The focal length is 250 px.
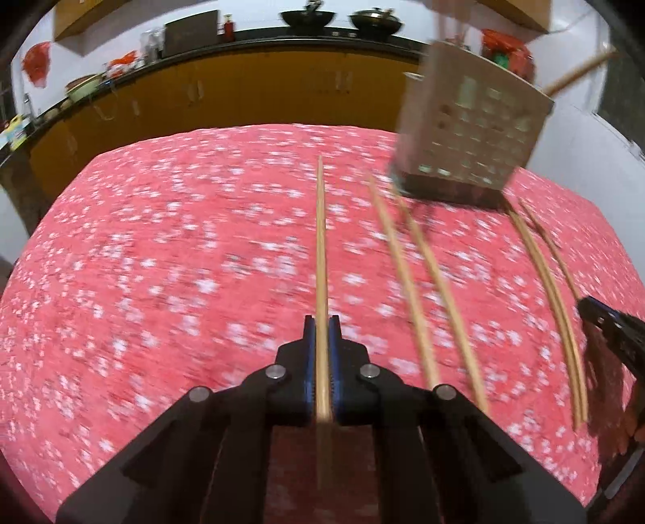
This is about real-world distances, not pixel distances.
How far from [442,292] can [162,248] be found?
0.198 meters

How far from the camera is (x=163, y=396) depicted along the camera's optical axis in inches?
3.79

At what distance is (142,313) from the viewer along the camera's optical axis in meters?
0.124

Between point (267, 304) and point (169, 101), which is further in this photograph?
point (169, 101)

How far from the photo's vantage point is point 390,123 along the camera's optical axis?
1.188 m

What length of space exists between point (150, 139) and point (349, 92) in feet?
3.587

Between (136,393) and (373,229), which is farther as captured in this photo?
(373,229)

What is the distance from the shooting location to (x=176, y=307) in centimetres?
12.9

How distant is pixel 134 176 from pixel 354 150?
0.263m

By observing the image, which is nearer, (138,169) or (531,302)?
(531,302)

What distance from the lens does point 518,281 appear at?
0.158 meters

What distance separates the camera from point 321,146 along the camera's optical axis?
26.0 centimetres

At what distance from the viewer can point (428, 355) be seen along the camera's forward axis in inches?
4.75

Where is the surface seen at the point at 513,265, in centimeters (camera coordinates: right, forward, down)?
(16.6, 16.8, 0.2)

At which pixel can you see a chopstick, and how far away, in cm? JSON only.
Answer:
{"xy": [320, 242], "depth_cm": 16.2}

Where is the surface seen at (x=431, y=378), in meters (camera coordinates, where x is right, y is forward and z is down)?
(0.058, 0.113, 0.062)

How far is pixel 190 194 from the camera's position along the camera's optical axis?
7.76 inches

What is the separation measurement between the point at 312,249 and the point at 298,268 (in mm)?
18
